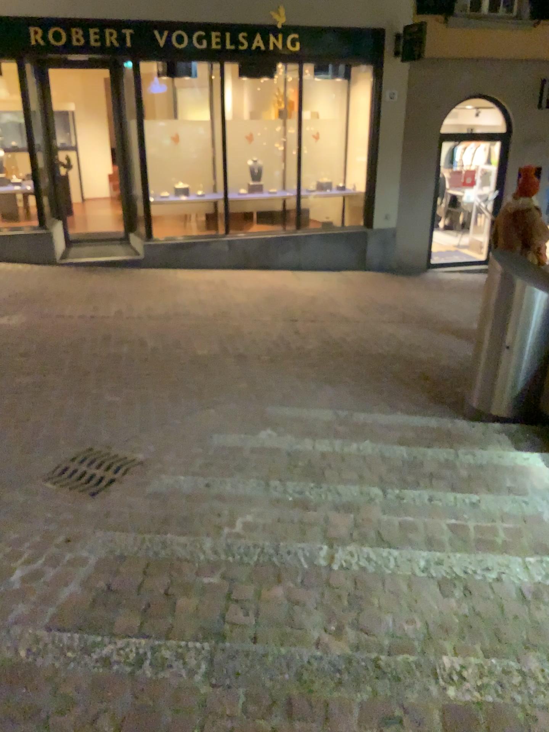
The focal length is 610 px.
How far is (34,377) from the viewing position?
445 cm

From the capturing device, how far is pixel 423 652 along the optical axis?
1861mm

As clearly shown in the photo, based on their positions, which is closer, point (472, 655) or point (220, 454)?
point (472, 655)

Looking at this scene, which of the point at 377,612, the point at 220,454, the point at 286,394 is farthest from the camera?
the point at 286,394

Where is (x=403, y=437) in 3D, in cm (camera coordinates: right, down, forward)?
(81, 50, 383)

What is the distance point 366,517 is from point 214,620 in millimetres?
944

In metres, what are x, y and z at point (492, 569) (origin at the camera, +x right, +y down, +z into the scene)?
(0.82, 0.79, 2.30)

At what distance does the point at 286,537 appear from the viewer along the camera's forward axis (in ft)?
8.44

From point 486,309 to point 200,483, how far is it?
2.34m

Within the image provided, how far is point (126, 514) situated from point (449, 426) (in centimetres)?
227

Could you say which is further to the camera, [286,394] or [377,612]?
[286,394]

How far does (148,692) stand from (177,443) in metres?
1.95

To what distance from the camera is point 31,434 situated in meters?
3.58

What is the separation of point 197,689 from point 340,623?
52cm

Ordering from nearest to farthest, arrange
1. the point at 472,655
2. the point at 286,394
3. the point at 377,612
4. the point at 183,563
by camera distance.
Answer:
1. the point at 472,655
2. the point at 377,612
3. the point at 183,563
4. the point at 286,394

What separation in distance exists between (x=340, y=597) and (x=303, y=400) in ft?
7.83

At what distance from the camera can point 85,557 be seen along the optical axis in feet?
7.93

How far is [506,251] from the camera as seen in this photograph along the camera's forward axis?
395 centimetres

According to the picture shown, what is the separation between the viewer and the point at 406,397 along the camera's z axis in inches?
184

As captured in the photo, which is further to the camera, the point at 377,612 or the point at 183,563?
the point at 183,563

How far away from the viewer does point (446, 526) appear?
265 centimetres

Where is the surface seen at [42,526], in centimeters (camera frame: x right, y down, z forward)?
(-99, 73, 265)

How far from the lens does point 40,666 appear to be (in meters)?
1.84
